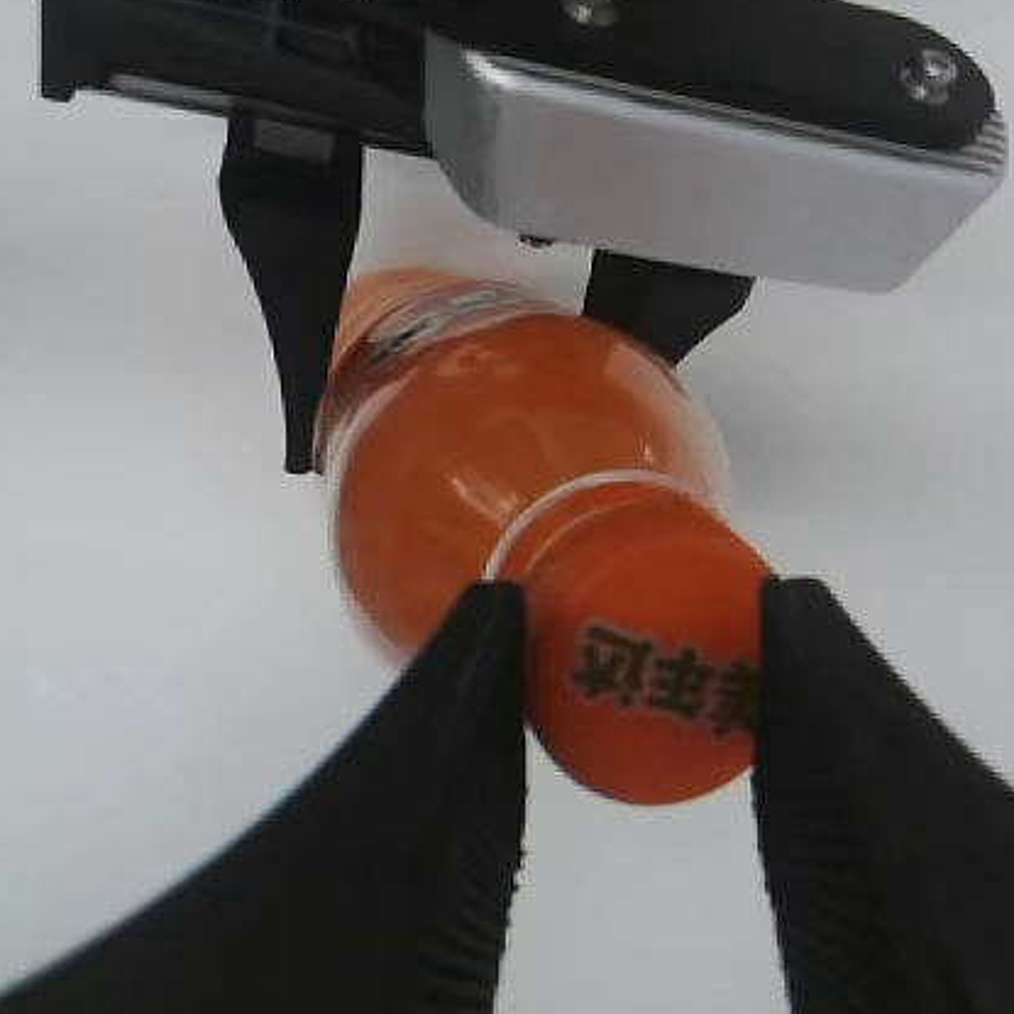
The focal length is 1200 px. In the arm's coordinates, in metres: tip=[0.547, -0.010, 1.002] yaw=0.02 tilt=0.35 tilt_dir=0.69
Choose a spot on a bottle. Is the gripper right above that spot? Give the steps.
Bottle: at (502, 441)
Spot straight below the gripper: (646, 677)
Offset right in the image ≈ -0.007 m
Offset up in the image ≈ 0.016 m
Image right, in the arm's axes = (cos(yaw), sin(yaw)) = (cos(0.02), sin(0.02)) = (1.000, 0.020)
Image up, in the arm's axes = (-sin(yaw), cos(yaw)) = (-0.020, 1.000)
Move = offset right × image right + offset up × image up = -0.007 × (1.000, 0.020) + 0.016 × (-0.020, 1.000) = (-0.007, 0.016) m
Target = tip + move = (0.547, -0.010) + (-0.007, 0.016) = (0.540, 0.006) m
Length of the move = √((-0.007)² + 0.016²) = 0.017 m
Lined up (within 0.02 m)? 0.017 < 0.02, so yes
